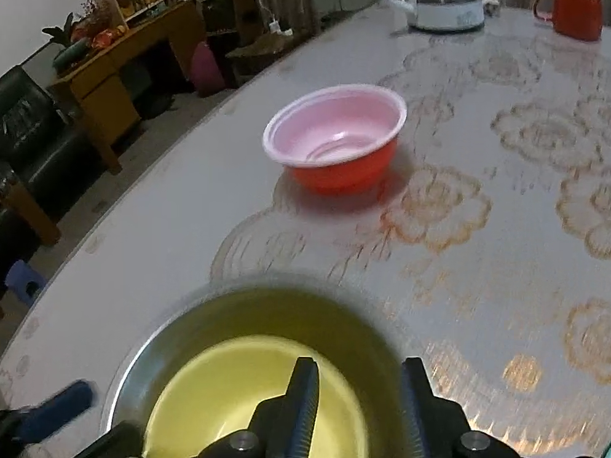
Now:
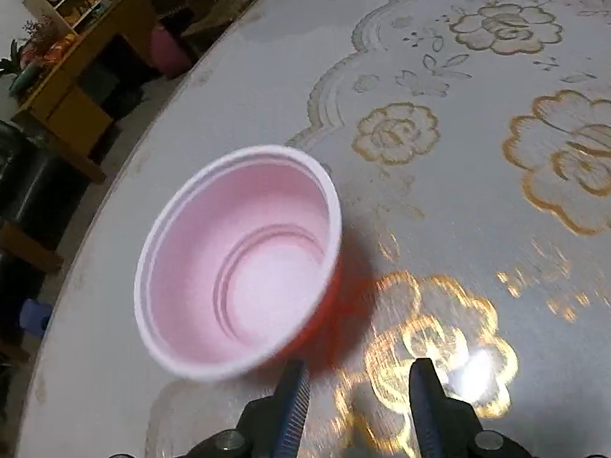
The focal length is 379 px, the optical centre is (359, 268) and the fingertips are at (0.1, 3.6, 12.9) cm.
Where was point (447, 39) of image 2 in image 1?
[466, 72]
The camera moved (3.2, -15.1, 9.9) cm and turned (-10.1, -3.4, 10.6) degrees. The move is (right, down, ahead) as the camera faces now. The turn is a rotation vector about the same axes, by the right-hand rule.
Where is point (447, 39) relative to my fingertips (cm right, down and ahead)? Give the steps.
Same point in image 1: (466, 72)
Lens distortion: too large to triangulate
Depth ≈ 25.6 cm
Right of the camera ≈ 7.0 cm
Down from the camera ≈ -18.2 cm
From the fingertips = (right, down, depth) - fingertips = (7.0, -18.2, 25.6) - (0.1, 3.6, 12.9) = (6.9, -21.8, 12.7) cm
If I closed now, would that point be between the fingertips? no
